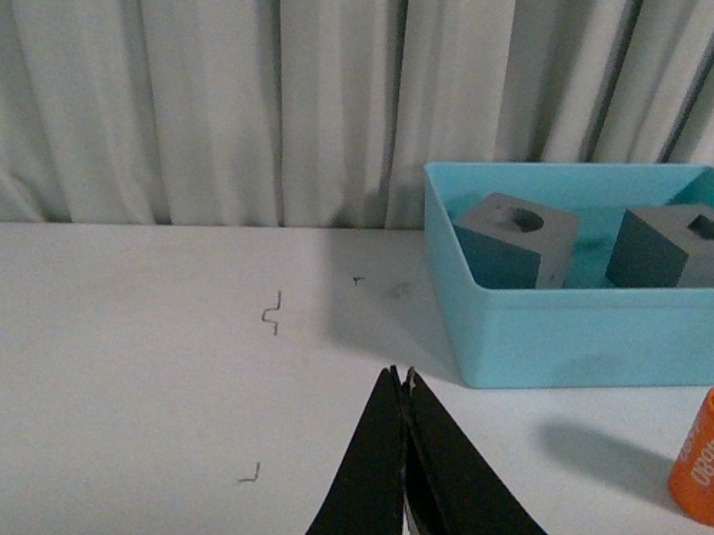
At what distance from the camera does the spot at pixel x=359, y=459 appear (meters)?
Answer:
0.076 m
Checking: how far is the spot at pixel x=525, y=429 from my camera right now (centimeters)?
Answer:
43.8 cm
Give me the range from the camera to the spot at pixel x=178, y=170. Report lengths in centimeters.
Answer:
62.0 cm
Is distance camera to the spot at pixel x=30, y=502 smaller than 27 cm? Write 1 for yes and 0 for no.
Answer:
0
